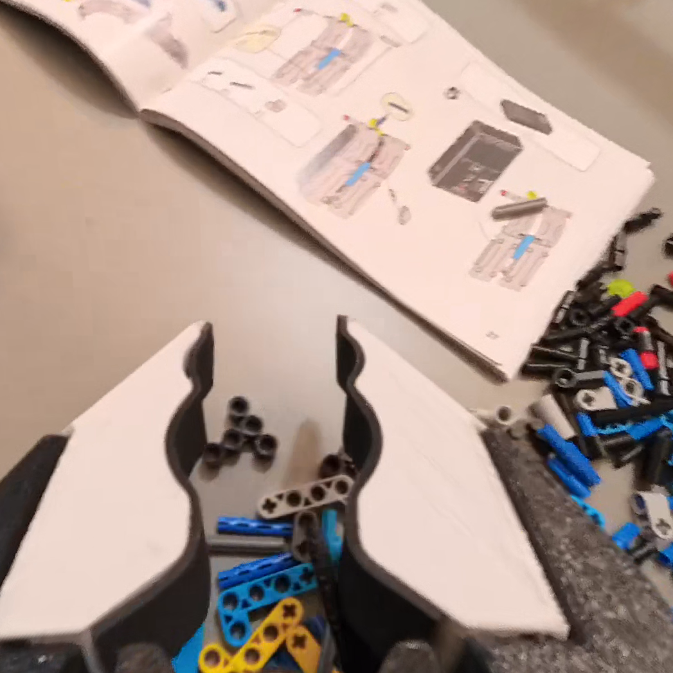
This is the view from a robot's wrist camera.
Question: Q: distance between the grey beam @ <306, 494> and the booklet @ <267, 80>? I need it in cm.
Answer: Straight line: 16.9 cm.

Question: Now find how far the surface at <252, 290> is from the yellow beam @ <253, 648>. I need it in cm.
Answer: Approximately 12.2 cm.

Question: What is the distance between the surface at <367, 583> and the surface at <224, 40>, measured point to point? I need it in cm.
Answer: approx 24.8 cm

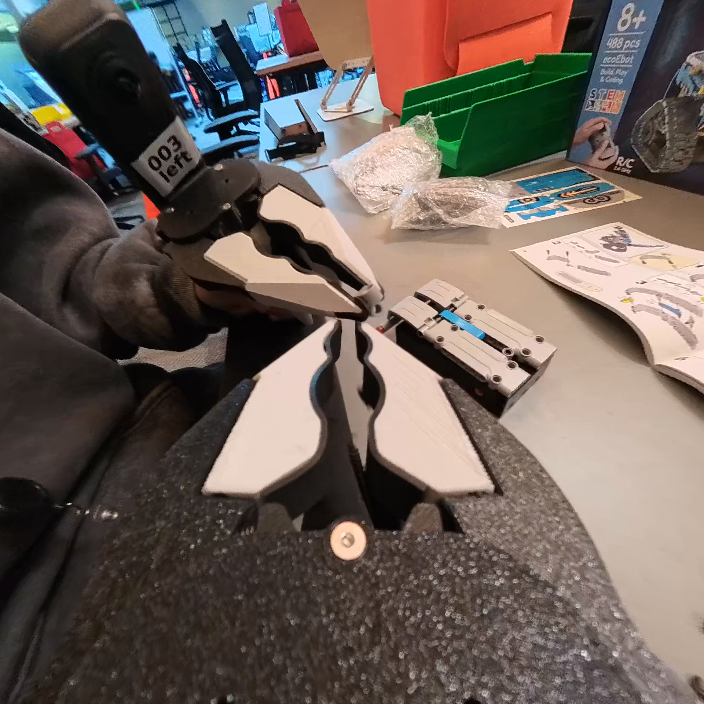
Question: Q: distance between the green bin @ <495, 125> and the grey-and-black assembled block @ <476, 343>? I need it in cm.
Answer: Straight line: 40.3 cm.

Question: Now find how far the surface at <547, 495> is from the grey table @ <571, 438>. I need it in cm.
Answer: Approximately 16.9 cm.

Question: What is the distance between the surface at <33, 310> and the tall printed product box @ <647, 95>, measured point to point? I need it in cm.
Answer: approx 68.7 cm

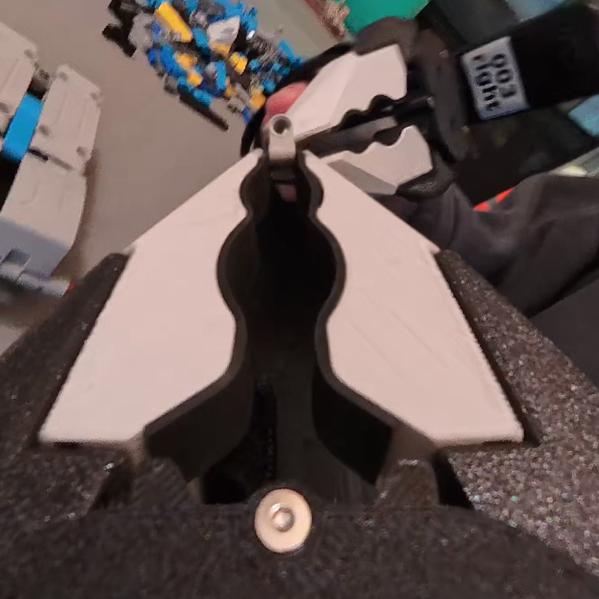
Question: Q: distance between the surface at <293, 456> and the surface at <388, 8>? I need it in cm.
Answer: Straight line: 144.4 cm.

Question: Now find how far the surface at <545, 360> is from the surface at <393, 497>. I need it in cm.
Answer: Approximately 3.3 cm.

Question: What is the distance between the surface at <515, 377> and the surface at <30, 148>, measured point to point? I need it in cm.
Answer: approx 17.7 cm

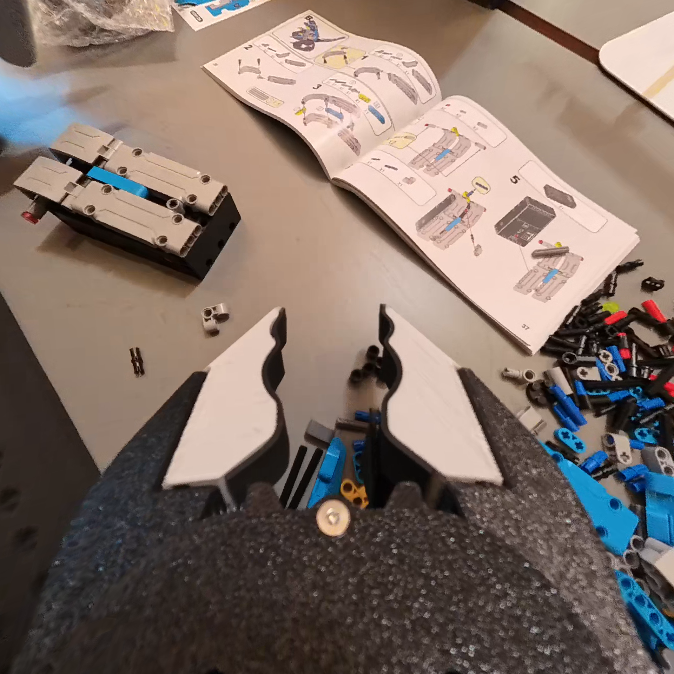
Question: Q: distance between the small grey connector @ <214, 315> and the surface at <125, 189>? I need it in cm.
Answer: Straight line: 9.2 cm.

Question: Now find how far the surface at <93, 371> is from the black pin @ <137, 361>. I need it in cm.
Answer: Approximately 2.9 cm.

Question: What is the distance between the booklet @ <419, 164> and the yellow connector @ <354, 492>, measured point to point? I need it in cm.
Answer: approx 22.0 cm

